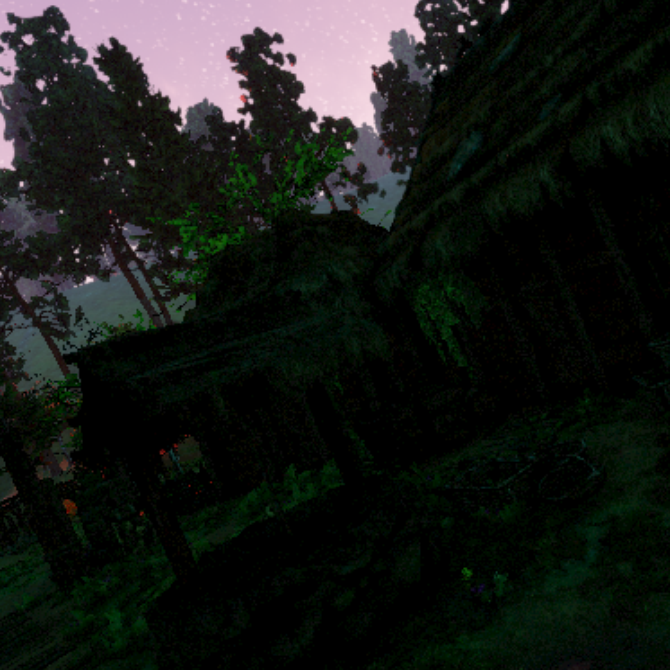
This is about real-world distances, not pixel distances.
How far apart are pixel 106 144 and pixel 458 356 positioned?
63.4 meters

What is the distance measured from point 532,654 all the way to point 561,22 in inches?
385

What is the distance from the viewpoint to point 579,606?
3.57 metres

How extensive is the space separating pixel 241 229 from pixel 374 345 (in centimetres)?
2295

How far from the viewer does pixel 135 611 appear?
8.43 m

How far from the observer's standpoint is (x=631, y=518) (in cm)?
433

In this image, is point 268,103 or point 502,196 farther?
point 268,103

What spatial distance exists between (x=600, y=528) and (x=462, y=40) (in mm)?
12841

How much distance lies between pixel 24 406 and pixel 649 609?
36.3 m

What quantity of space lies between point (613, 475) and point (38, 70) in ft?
246

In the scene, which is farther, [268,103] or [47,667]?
[268,103]

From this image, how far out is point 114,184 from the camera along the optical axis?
62924 mm

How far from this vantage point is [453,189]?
10.4 m

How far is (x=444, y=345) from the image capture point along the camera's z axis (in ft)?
39.4

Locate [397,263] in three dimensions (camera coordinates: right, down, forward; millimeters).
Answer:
(1432, -1503, 11862)

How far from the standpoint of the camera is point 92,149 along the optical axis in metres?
59.5

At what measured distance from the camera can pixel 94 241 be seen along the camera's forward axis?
190ft

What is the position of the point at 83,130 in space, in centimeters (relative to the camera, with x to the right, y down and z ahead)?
(-2387, -2036, 6216)

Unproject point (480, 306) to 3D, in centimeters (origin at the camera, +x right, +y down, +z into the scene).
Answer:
(286, -56, 1059)

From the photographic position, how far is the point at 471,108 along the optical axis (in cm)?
1168
